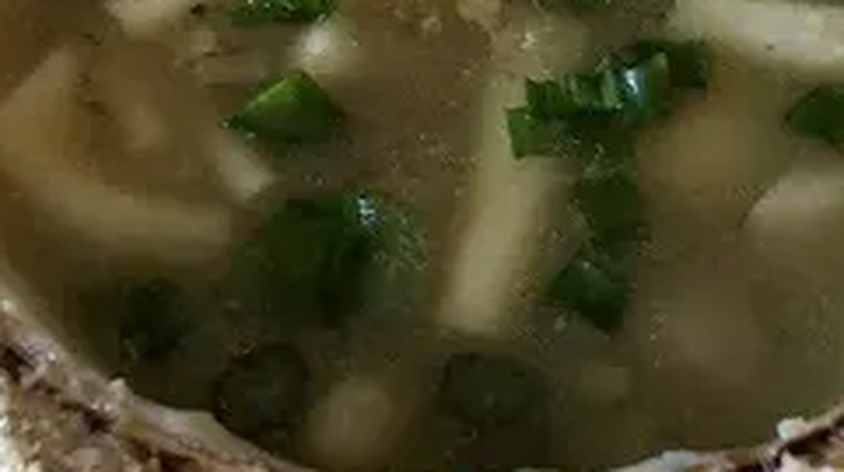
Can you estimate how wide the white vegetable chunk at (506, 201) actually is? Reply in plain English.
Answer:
The white vegetable chunk at (506, 201) measures 8 mm across.
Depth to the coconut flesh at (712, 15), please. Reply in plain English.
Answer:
The coconut flesh at (712, 15) sits 328 mm from the camera.
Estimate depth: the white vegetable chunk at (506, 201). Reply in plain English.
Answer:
Looking through the camera, the white vegetable chunk at (506, 201) is about 313 mm away.
